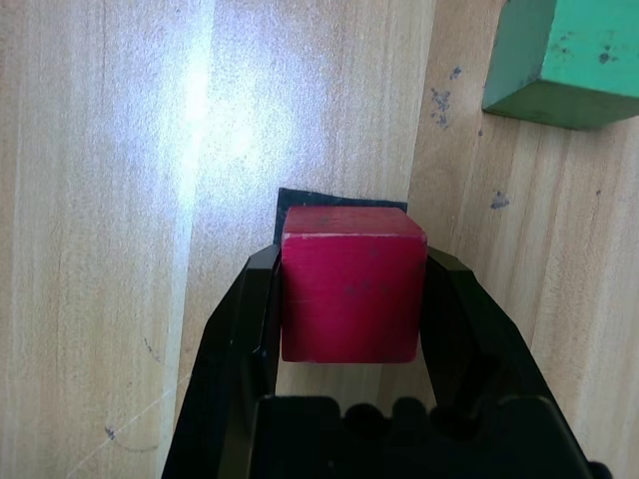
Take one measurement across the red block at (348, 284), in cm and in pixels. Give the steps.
Real span ~ 3.7 cm
Opposite edges: (282, 284), (423, 285)
Span in the image = sqrt((423 - 282)**2 + (285 - 284)**2) = 141 px
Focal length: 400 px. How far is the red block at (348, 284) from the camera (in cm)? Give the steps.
Distance from the camera = focal length * real span / span in the image = 400 * 3.7 / 141 = 10.5 cm
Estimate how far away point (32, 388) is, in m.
0.143
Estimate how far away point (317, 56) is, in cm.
13.0
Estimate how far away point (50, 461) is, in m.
0.146
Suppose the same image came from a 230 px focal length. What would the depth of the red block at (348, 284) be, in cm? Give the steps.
Distance from the camera = focal length * real span / span in the image = 230 * 3.7 / 141 = 6.0 cm
